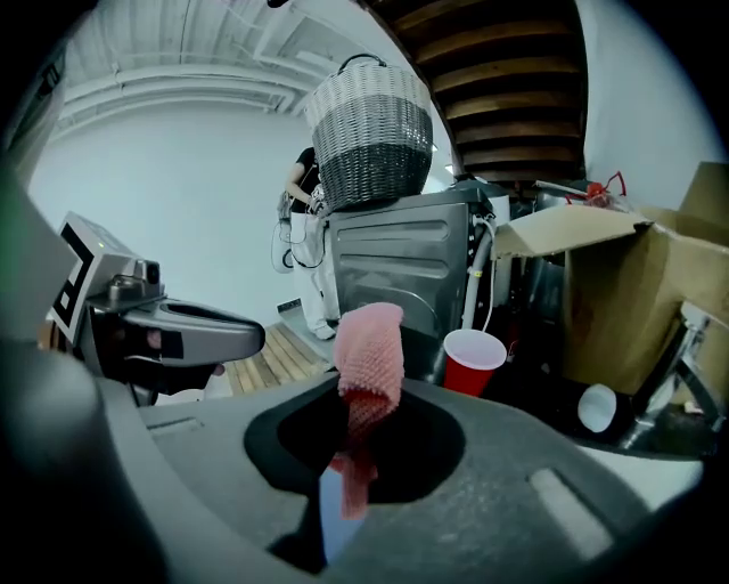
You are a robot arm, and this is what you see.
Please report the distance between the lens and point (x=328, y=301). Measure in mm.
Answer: 1283 mm
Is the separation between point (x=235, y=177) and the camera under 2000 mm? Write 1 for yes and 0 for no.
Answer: 1
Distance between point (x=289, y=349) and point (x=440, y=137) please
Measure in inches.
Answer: 152.4 in
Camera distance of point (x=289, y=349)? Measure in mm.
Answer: 1321 mm
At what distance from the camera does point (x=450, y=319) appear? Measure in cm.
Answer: 41.9 cm
